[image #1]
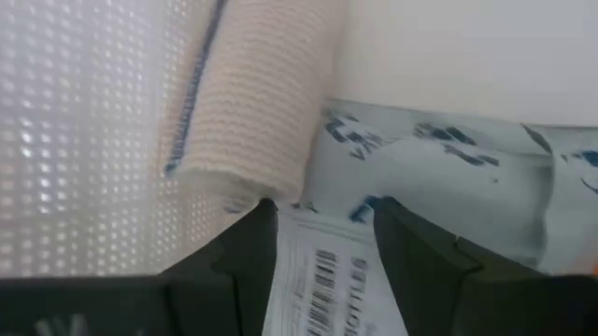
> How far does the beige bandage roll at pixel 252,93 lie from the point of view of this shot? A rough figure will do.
11 cm
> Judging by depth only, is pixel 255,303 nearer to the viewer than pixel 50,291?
no
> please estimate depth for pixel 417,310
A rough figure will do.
8 cm
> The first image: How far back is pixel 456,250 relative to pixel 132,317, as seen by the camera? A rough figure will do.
3 cm
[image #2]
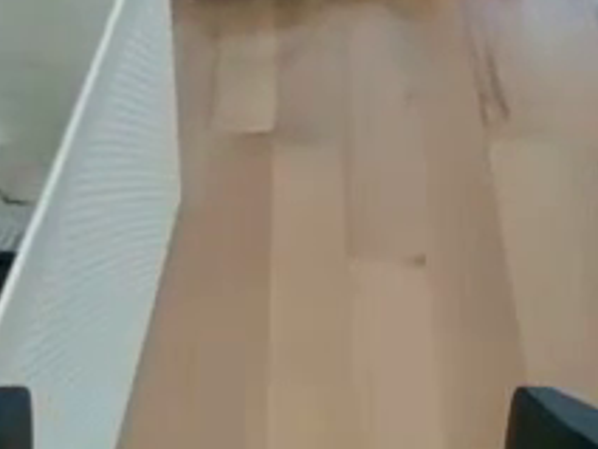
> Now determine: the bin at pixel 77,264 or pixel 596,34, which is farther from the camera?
pixel 596,34
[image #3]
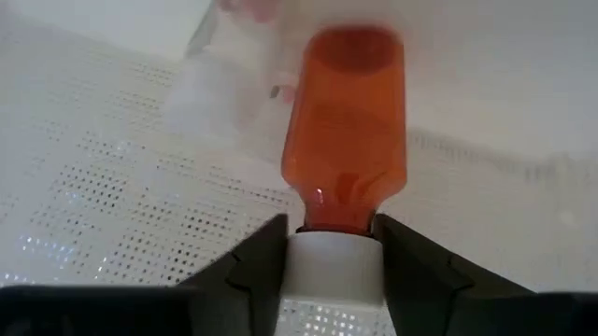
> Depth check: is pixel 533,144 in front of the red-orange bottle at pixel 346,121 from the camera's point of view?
no
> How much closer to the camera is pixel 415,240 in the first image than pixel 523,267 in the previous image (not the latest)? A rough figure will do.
49 cm
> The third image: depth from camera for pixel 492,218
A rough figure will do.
18 cm
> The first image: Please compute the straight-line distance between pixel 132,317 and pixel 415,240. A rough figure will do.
6 cm
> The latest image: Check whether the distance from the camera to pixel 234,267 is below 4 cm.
no
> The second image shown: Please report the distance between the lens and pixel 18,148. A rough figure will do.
59 cm
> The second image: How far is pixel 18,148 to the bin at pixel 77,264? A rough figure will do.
25 cm
